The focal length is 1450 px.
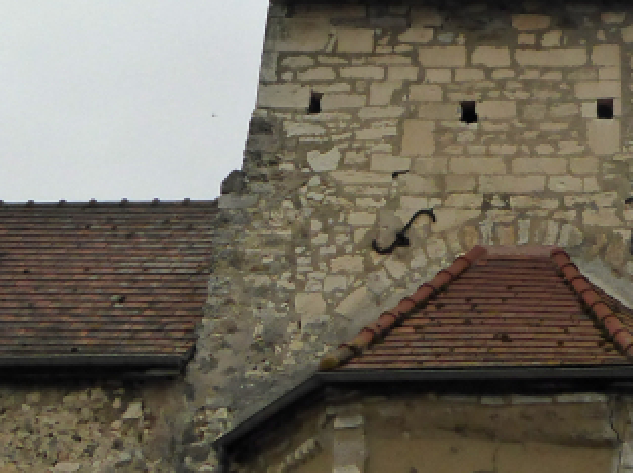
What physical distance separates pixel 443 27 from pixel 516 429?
501 cm

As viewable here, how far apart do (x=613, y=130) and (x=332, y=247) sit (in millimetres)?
2738

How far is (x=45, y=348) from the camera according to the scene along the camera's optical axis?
1264cm

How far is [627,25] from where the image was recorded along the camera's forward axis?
44.1 feet

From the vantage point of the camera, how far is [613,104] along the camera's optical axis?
516 inches

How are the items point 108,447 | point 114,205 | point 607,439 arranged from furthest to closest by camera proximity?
1. point 114,205
2. point 108,447
3. point 607,439

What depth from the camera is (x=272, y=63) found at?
45.1ft

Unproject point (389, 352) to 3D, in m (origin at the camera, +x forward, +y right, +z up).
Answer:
(10.49, 0.53, -0.84)

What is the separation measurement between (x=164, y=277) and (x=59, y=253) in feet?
4.55

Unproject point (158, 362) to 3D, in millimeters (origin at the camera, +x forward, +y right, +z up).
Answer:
(12230, -1328, -1065)

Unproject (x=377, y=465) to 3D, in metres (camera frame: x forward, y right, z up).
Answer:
(10.12, 0.42, -1.61)

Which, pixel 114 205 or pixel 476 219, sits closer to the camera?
pixel 476 219

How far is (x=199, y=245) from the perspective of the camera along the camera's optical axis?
1444cm

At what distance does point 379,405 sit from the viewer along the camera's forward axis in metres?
10.3

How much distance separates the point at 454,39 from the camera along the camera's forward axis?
13.6m

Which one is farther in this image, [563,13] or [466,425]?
[563,13]

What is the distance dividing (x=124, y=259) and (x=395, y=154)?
9.87 feet

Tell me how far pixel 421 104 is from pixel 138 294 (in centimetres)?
316

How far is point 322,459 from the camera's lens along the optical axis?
10.6m

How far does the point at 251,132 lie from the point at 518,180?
2.50 m

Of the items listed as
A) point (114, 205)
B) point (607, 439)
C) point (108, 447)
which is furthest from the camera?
point (114, 205)

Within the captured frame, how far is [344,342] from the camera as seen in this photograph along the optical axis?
1169 centimetres

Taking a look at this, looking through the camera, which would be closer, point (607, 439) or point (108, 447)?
point (607, 439)
